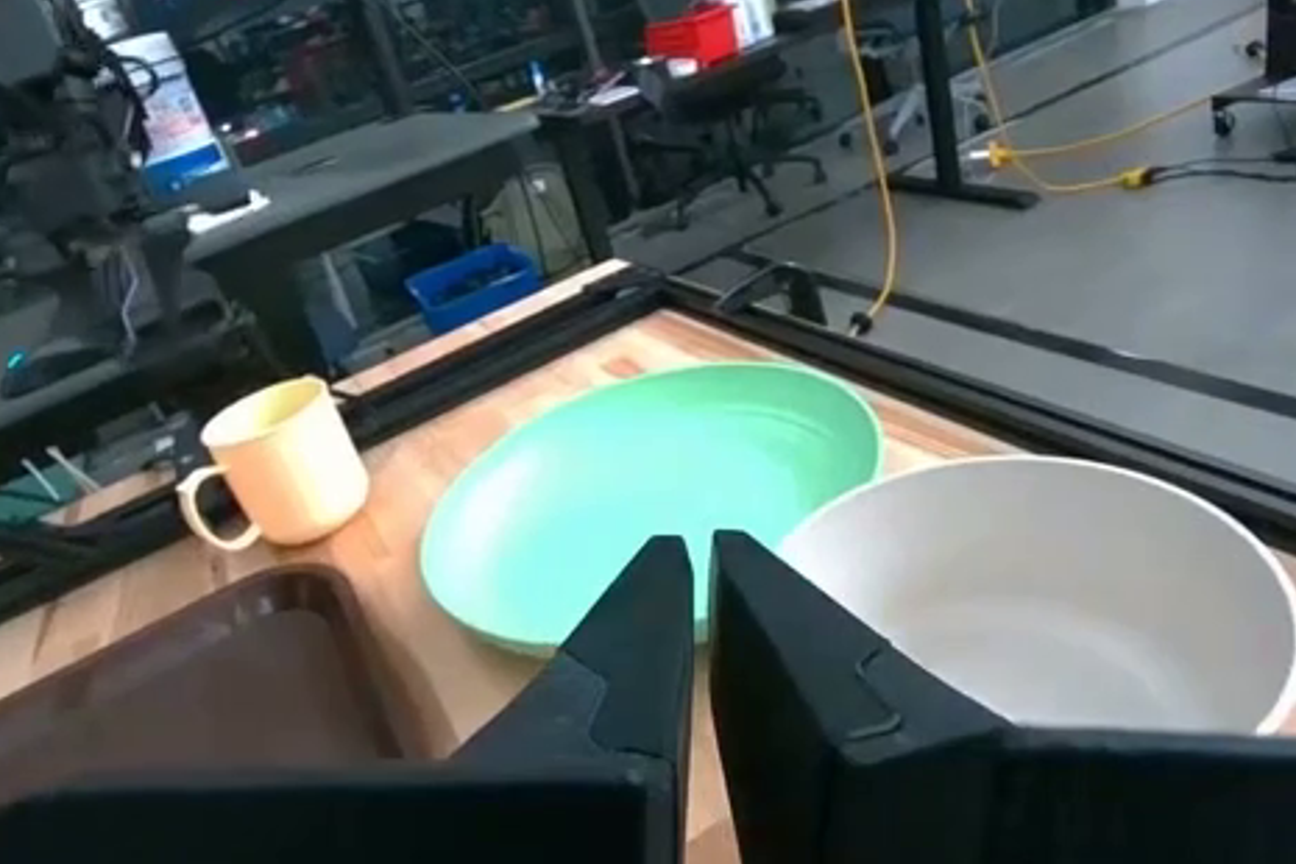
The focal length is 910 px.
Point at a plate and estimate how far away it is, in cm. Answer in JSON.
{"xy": [689, 452], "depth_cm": 54.4}
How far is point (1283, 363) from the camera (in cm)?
184.2
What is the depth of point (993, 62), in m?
4.539
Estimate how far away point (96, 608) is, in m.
0.617
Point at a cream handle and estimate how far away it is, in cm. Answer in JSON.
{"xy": [207, 472], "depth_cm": 56.9}
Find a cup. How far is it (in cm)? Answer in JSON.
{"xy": [274, 438], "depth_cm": 56.7}
